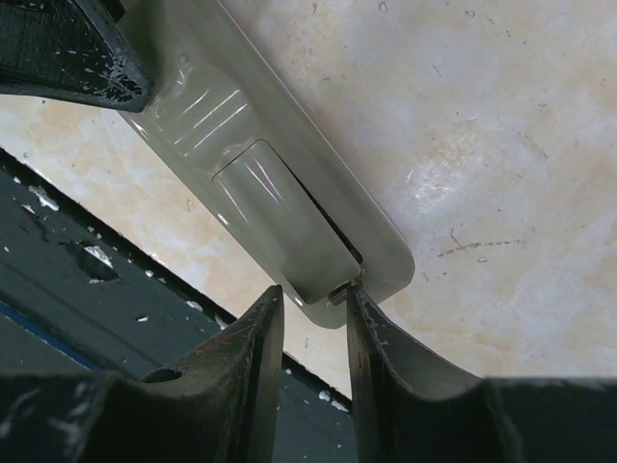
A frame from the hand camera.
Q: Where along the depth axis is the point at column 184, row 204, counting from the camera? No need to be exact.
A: 172 millimetres
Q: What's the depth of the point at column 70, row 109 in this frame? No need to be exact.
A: 161 millimetres
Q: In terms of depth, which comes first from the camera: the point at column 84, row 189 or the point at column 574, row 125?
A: the point at column 574, row 125
